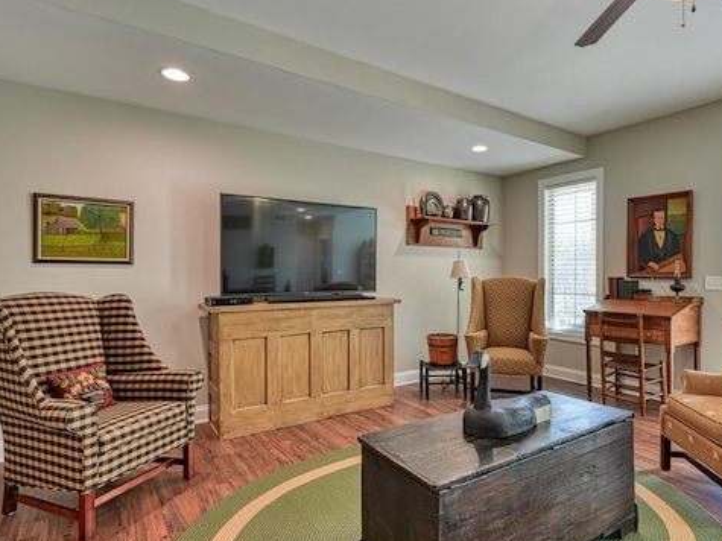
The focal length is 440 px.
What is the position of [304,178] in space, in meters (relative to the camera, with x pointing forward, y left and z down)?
(4.09, 0.49, -0.83)

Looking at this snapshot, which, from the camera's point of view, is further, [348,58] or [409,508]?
[348,58]

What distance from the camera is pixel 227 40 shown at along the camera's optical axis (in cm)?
251

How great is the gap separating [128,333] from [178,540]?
129 cm

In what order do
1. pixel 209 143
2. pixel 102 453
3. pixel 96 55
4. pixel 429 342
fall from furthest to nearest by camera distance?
pixel 429 342, pixel 209 143, pixel 96 55, pixel 102 453

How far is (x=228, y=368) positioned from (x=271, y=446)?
2.05 feet

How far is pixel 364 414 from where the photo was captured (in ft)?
12.2

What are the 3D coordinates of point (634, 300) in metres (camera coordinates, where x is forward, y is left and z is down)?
(3.77, -2.50, 0.27)

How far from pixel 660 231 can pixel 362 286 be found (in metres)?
2.78

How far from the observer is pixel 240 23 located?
2.55 metres

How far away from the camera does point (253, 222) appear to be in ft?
11.8

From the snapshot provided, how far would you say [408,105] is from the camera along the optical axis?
10.4 feet

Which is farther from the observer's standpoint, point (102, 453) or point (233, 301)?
point (233, 301)

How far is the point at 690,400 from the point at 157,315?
11.7 ft

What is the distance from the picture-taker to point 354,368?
3790mm

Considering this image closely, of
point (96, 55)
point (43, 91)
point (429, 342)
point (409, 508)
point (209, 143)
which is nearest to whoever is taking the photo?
point (409, 508)

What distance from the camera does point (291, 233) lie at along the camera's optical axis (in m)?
3.76

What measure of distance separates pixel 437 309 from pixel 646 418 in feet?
7.44

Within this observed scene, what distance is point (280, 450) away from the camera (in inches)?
118

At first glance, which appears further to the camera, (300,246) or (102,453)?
(300,246)

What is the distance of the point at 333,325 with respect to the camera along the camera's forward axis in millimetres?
3703

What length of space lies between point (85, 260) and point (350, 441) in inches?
86.6

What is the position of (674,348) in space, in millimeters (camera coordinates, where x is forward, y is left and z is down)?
(3303, -2529, 633)
